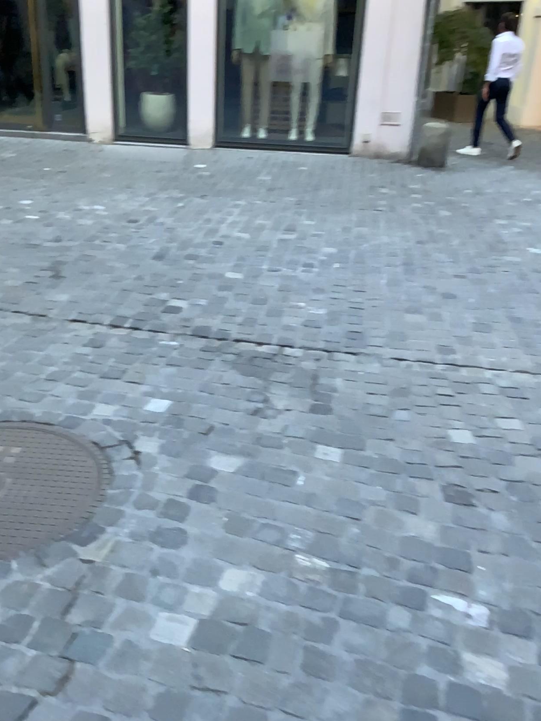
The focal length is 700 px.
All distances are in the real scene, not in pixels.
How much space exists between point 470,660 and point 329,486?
2.37 feet

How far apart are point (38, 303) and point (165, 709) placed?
2521 mm

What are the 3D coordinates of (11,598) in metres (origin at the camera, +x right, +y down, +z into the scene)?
(-0.63, 0.58, 1.70)

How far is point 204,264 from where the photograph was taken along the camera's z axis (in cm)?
420

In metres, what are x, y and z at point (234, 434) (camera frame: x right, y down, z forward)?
(-0.13, 0.26, 2.48)

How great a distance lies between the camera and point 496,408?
2794 mm

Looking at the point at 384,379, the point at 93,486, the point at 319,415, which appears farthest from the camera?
the point at 384,379

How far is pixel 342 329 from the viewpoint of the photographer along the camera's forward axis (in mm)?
3450

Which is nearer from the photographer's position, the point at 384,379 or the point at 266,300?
the point at 384,379

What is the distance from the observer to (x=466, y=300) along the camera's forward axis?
3.93 m

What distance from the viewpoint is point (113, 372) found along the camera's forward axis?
2.87m

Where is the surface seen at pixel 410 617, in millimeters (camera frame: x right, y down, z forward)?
(346, 635, 1737)

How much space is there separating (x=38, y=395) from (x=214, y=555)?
3.70ft

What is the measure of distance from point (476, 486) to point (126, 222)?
3382mm

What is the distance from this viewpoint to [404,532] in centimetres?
204

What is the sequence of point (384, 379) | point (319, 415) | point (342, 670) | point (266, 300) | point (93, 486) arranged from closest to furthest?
point (342, 670) < point (93, 486) < point (319, 415) < point (384, 379) < point (266, 300)

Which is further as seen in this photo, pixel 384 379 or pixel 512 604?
pixel 384 379

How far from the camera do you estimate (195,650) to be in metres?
1.60

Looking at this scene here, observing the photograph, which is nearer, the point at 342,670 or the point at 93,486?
the point at 342,670

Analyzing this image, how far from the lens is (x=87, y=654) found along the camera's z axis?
1.56 m

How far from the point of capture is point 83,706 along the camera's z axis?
4.72 feet

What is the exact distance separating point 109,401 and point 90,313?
941 mm

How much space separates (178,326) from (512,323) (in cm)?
172
